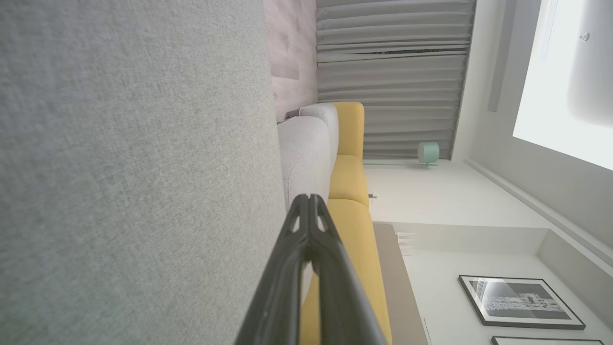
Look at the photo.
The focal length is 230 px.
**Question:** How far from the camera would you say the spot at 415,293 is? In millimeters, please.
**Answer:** approximately 1647 mm

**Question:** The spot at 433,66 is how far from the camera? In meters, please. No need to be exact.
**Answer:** approximately 3.11 m

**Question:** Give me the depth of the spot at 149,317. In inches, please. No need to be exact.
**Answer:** approximately 5 in

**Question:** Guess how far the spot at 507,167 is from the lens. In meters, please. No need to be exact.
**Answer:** approximately 2.65 m

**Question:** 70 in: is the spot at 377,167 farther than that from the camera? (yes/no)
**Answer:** yes

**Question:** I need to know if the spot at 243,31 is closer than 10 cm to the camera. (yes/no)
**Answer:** no

